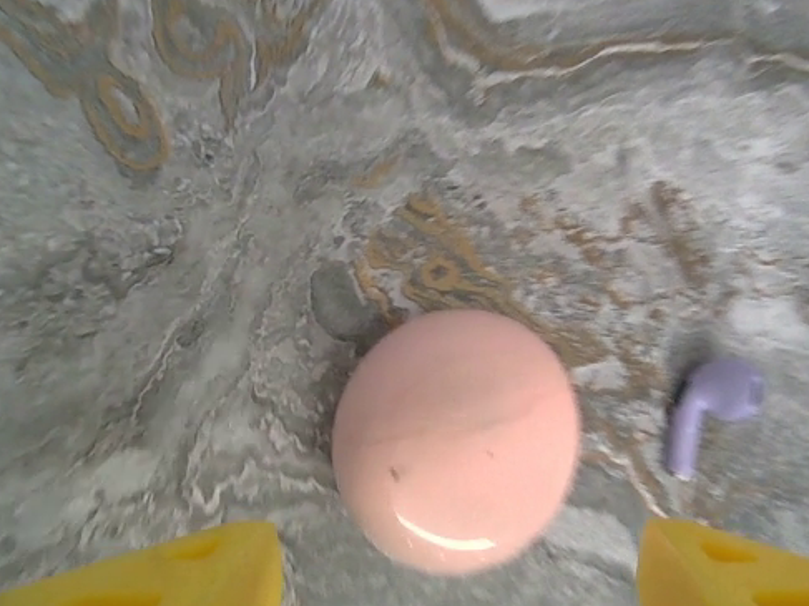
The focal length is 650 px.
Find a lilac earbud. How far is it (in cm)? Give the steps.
Location: (726, 386)
Edge pixels: (668, 447), (753, 365)
Size in the image = √((753 − 668)² + (447 − 365)²) = 118 px
Actual size ≈ 2.9 cm
Distance from the camera = focal length × actual size / size in the image = 650 × 2.9 / 118 = 16.0 cm
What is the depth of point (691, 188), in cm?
16.7
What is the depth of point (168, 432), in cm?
11.3
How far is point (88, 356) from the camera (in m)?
0.11
